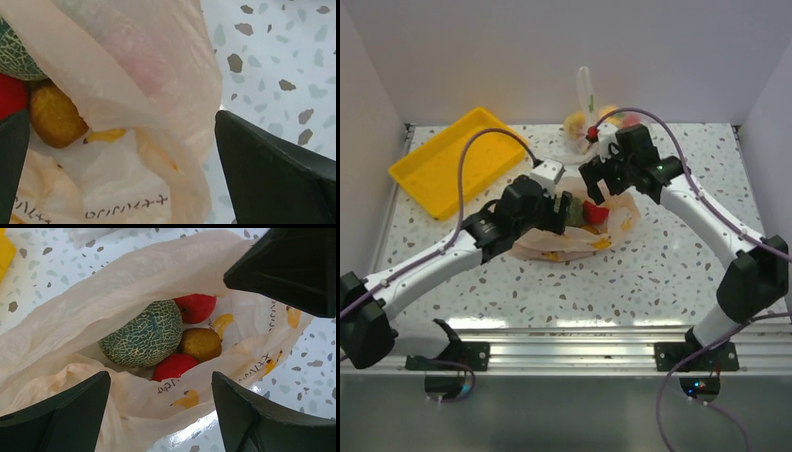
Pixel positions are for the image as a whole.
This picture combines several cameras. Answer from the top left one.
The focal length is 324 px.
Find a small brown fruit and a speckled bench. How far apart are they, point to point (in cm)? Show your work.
Small brown fruit: pixel (55, 115), depth ≈ 29.5 cm
Speckled bench: pixel (282, 57), depth ≈ 34.5 cm
Difference in the image plane ≈ 24.0 cm
Depth difference = 34.5 − 29.5 = 5.0 cm
Distance = √(difference in the image plane² + depth difference²) = √(24.0² + 5.0²) = 24.5 cm
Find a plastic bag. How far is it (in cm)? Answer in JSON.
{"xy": [126, 8], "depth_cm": 20.7}
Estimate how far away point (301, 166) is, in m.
0.082
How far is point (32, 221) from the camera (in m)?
0.237
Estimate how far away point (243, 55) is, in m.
0.344
